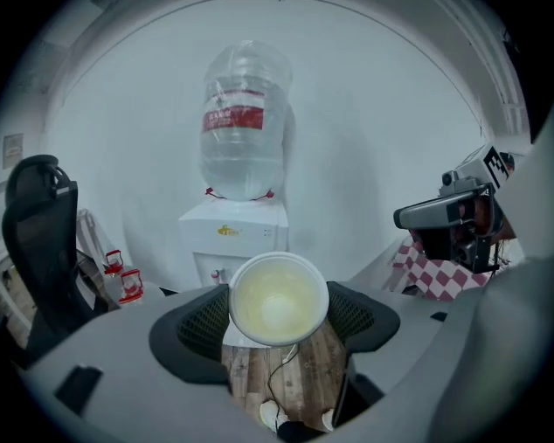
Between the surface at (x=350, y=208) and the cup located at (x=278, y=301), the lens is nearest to the cup located at (x=278, y=301).
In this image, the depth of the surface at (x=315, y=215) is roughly 61.5 cm.
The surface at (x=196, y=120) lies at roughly 42.8 cm from the camera.
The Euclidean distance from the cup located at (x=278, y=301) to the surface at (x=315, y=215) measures 56.5 cm.
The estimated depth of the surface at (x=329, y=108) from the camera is 44.0 cm.
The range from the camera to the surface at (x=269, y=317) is 8.0 cm.
